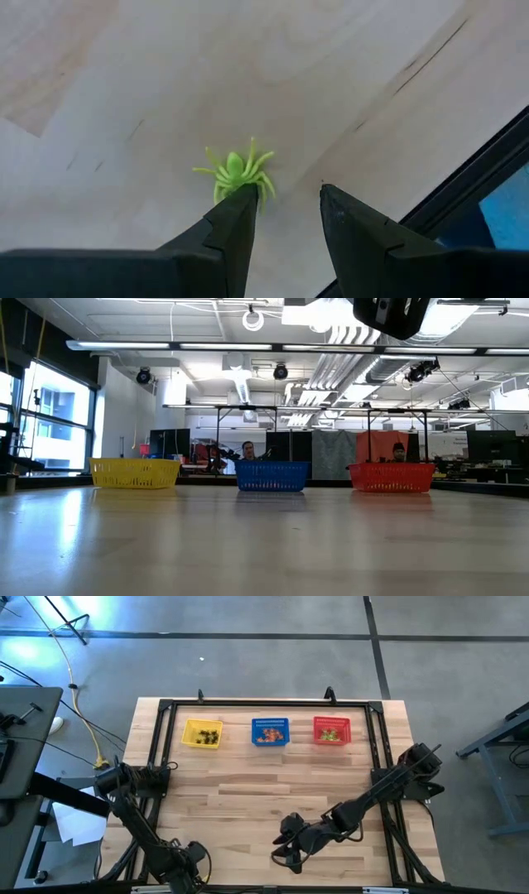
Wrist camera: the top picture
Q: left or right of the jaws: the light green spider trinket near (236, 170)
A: Left.
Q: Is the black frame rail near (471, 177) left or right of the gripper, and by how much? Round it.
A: Probably 3 inches right.
